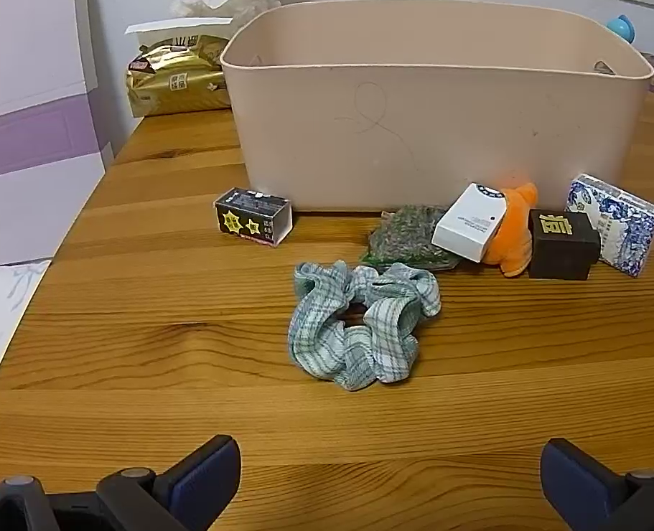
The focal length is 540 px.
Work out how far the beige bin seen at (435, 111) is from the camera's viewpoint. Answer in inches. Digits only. 11.9
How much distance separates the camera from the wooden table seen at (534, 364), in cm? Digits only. 26.0
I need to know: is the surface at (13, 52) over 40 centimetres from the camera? yes
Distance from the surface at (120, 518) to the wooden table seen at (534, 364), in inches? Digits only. 9.1
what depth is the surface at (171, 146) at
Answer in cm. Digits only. 49.9
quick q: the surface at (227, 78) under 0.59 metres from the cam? yes
